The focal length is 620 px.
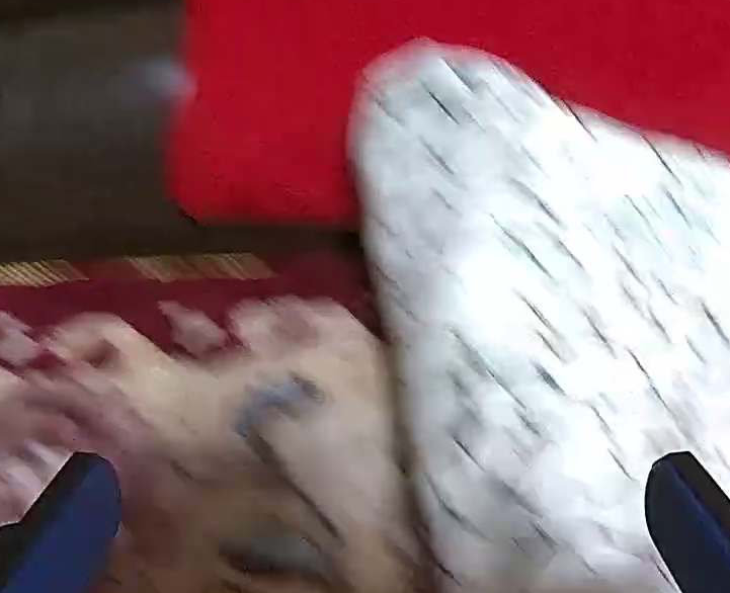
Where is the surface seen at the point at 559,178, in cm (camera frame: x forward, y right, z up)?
(23.2, 7.6, 4.6)

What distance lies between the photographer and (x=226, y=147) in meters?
0.344

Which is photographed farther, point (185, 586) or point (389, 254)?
point (389, 254)

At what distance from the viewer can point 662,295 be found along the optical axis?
0.210 meters

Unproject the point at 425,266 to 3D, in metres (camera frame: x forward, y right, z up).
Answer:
(0.236, 0.023, 0.011)

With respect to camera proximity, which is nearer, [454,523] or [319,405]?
[454,523]

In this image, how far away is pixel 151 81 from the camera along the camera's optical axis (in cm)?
34.3

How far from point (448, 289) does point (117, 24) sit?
293mm

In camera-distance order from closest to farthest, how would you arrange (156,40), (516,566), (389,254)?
1. (516,566)
2. (389,254)
3. (156,40)

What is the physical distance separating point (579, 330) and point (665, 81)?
285mm

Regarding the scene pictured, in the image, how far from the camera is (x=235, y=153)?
1.130 feet

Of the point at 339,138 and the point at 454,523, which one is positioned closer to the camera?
the point at 454,523

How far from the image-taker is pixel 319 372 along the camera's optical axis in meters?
0.280

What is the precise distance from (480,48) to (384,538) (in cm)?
29.4

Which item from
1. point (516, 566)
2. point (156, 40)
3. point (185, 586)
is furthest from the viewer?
point (156, 40)

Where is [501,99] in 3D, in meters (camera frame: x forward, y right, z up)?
(0.265, 0.061, 0.088)

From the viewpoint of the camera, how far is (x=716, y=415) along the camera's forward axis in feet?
0.599

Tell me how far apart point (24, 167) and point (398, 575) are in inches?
12.65

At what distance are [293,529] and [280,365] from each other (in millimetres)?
84

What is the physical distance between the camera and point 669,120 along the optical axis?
0.390 metres

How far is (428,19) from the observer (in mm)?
358

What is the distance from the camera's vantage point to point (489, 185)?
237mm

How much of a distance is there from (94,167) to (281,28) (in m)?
0.141
